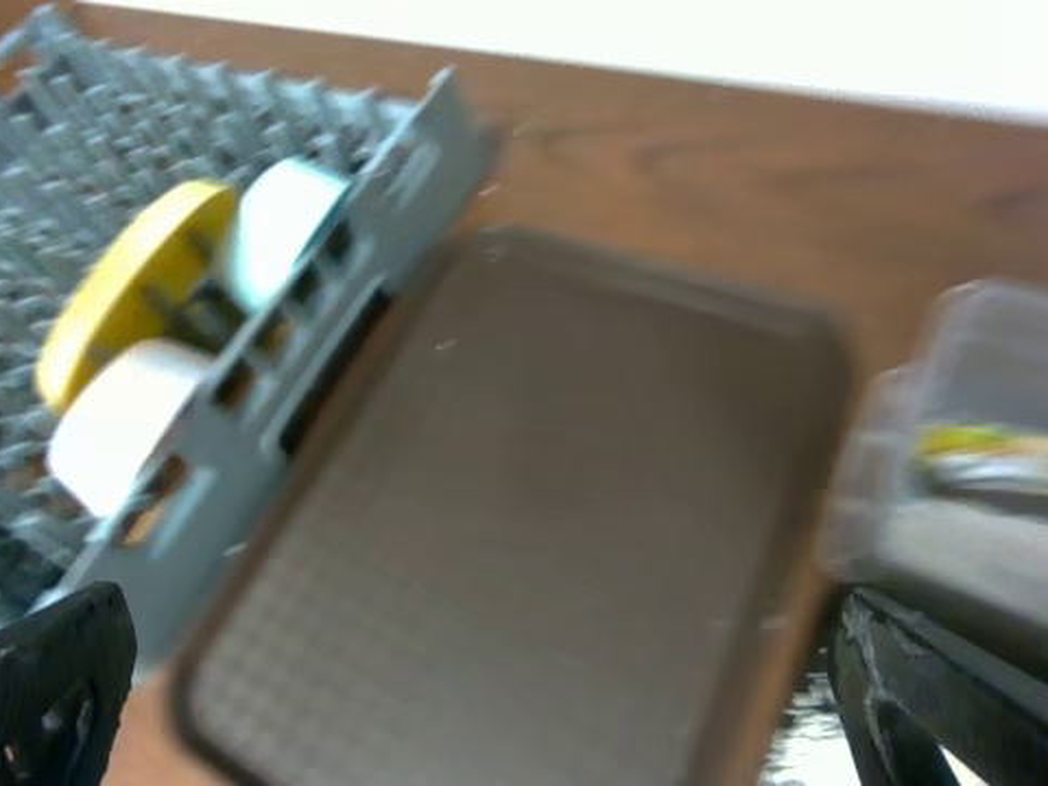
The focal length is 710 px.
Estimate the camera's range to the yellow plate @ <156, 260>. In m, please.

Seen from the camera, the yellow plate @ <156, 260> lies at a depth of 0.412 metres.

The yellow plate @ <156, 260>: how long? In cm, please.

A ruler laid along the yellow plate @ <156, 260> would read about 16.4 centimetres.

